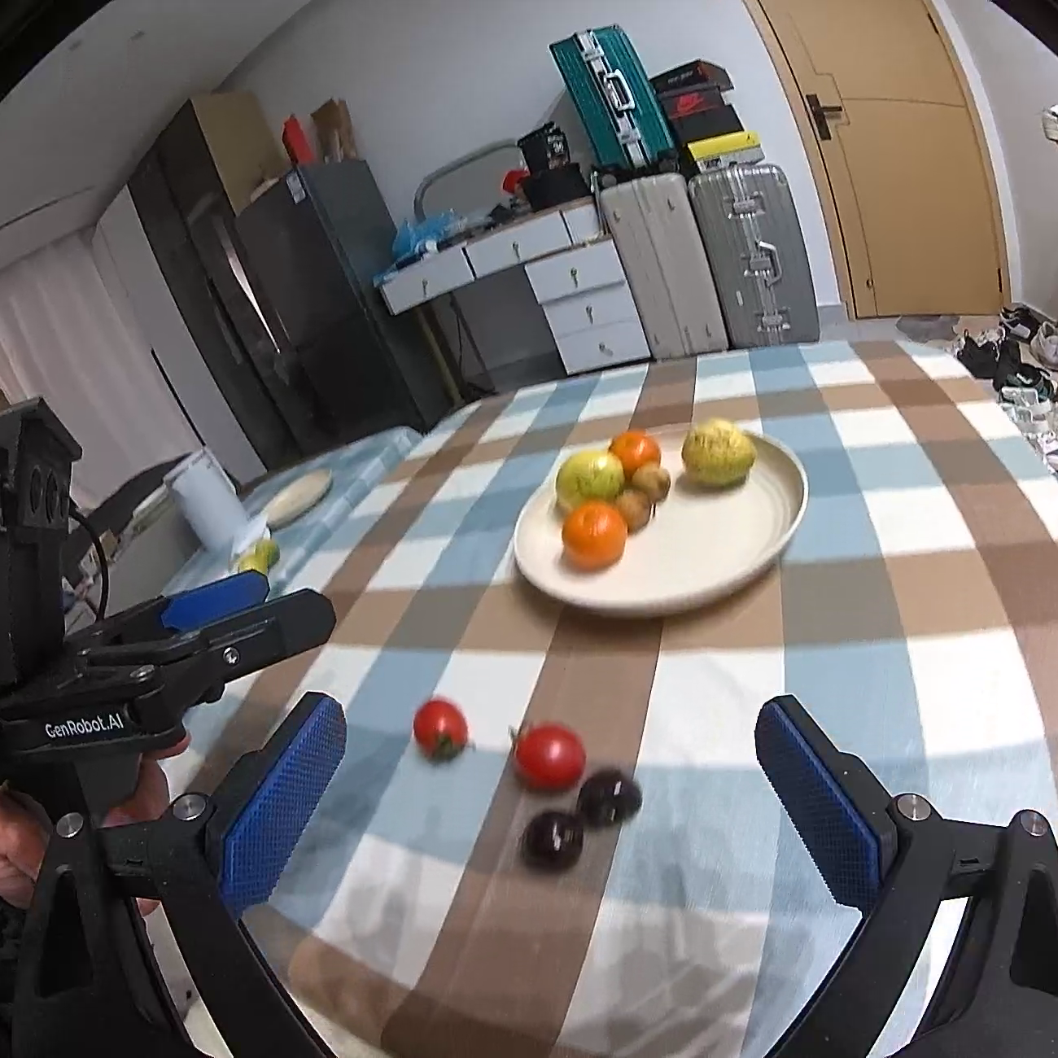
### From the plate @ column 723, row 542, how far is the tomato @ column 548, row 755?
20.2 cm

### How much is the width of the tomato?
3.6 cm

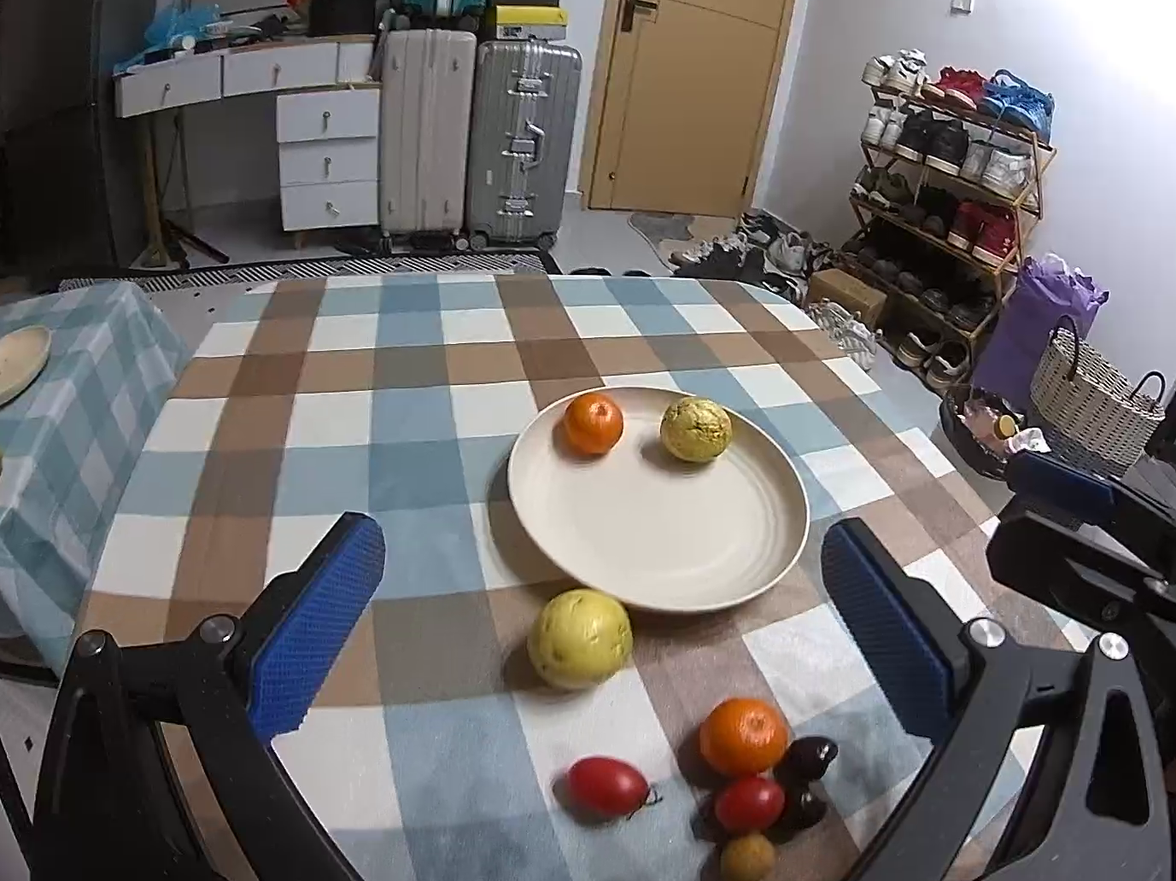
### From the yellow guava @ column 694, row 430, how far is the cream plate @ column 667, row 548?
11.0 cm

### How much is the width of the yellow guava?
6.3 cm

